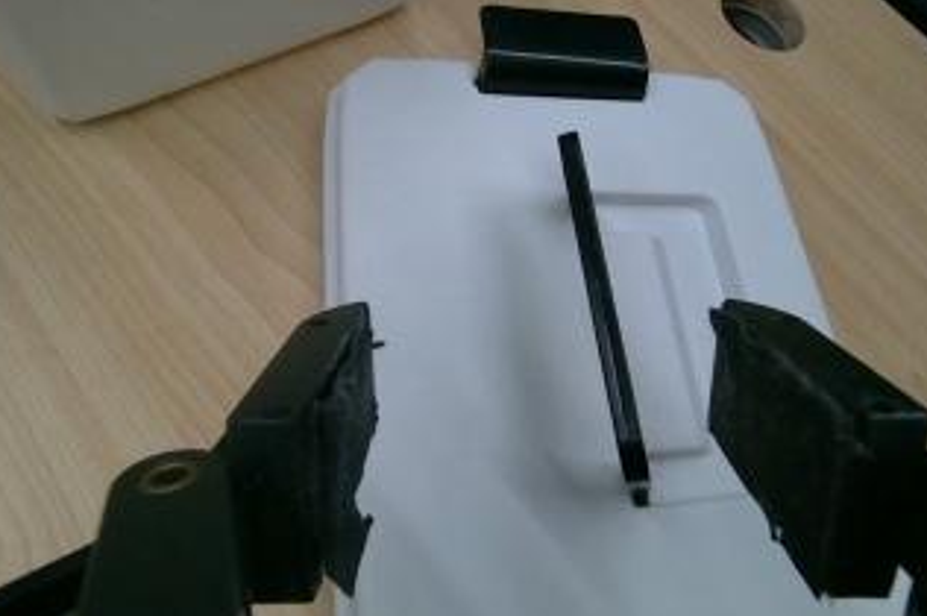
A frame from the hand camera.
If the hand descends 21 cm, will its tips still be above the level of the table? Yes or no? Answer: no
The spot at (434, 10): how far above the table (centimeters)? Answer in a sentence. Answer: It's 0 cm up.
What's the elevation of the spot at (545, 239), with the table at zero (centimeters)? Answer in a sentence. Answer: Its height is 3 cm.
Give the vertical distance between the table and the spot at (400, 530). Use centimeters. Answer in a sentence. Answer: Its height is 3 cm.
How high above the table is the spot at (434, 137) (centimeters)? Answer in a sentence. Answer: It's 3 cm up.
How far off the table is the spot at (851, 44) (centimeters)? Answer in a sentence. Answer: Its height is 0 cm.
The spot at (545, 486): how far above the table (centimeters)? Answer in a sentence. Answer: It's 3 cm up.
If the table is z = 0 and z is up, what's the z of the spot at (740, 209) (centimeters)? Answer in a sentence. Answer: It's 3 cm up.
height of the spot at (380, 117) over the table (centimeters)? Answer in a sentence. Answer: Its height is 3 cm.
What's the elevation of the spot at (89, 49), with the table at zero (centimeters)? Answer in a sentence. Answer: Its height is 4 cm.
